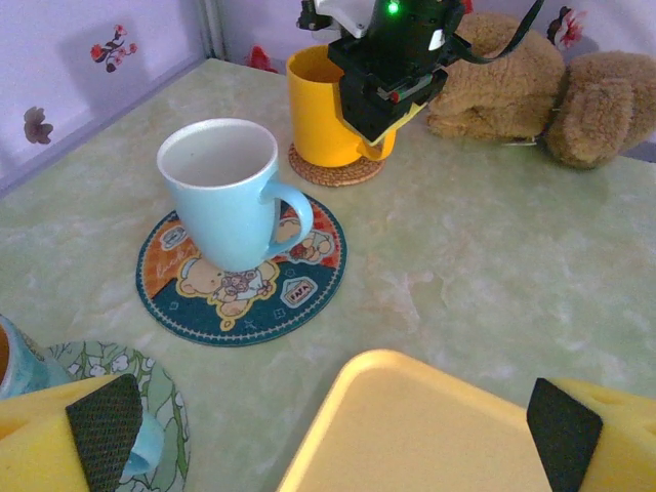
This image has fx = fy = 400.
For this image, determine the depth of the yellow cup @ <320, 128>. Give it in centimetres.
37.1 centimetres
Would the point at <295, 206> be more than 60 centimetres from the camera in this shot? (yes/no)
no
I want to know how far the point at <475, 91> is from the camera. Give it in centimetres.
40.8 centimetres
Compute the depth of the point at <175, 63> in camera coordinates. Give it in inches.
23.8 inches
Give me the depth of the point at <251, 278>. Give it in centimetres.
33.7 centimetres
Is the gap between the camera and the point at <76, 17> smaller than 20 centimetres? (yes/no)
no
